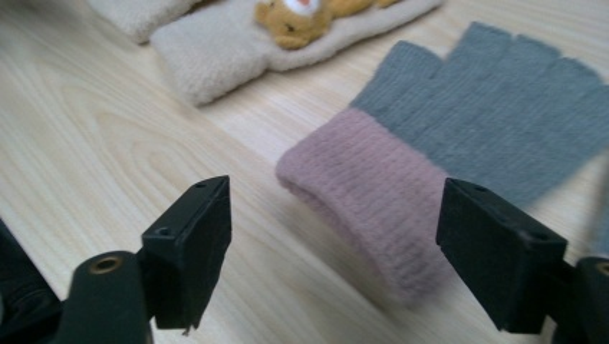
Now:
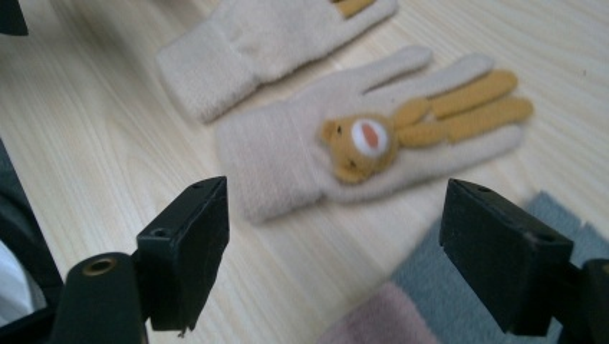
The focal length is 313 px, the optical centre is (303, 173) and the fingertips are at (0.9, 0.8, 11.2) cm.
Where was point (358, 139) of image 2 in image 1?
[290, 1]
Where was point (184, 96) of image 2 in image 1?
[116, 17]
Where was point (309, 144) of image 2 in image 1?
[247, 28]
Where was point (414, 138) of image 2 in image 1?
[344, 3]
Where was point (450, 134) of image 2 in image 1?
out of view
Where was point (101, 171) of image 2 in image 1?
[33, 104]
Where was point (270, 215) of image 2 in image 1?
[217, 89]
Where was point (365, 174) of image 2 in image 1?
[305, 38]
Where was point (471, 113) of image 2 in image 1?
out of view
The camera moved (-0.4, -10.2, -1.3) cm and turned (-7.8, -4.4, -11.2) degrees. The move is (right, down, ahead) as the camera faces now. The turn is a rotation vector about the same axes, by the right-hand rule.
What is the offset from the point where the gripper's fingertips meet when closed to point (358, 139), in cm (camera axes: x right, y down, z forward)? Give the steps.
Same point in image 1: (290, 1)
Lens distortion: small
Without the rotation = (290, 1) rotated by (7.8, 4.4, 11.2) degrees = (355, -57)
Shift in y = -57 − 139 = -196 px
Pixels from centre = -57 − 173 = -230 px
Depth = (focal length × move down − pixels from centre × move ahead) / shift = (313 × (-10.2) − (-230) × (-1.3)) / (-196) = (-3192.6 − 299) / (-196) = -3491.6 / (-196) = 17.8 cm
Right of the camera = (x − centre x) × depth / focal length = (358 − 303) × 17.8 / 313 = 3.1 cm
Down from the camera = (y − centre y) × depth / focal length = (139 − 173) × 17.8 / 313 = -1.9 cm
Offset = (right, down, depth) − fingertips = (3.1, -1.9, 17.8) − (0.9, 0.8, 11.2) = (2.2, -2.7, 6.6) cm
Between the fingers? no
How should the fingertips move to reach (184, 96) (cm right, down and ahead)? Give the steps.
Same point in image 1: (116, 17)
Lens distortion: small
Without the rotation = (116, 17) rotated by (7.8, 4.4, 11.2) degrees = (171, -66)
Shift in y = -66 − 96 = -162 px
Pixels from centre = -66 − 173 = -239 px
Depth = (focal length × move down − pixels from centre × move ahead) / shift = (313 × (-10.2) − (-239) × (-1.3)) / (-162) = (-3192.6 − 310.7) / (-162) = -3503.3 / (-162) = 21.6 cm
Right of the camera = (x − centre x) × depth / focal length = (184 − 303) × 21.6 / 313 = -8.2 cm
Down from the camera = (y − centre y) × depth / focal length = (96 − 173) × 21.6 / 313 = -5.3 cm
Offset = (right, down, depth) − fingertips = (-8.2, -5.3, 21.6) − (0.9, 0.8, 11.2) = (-9.1, -6.1, 10.4) cm
Between the fingers? no
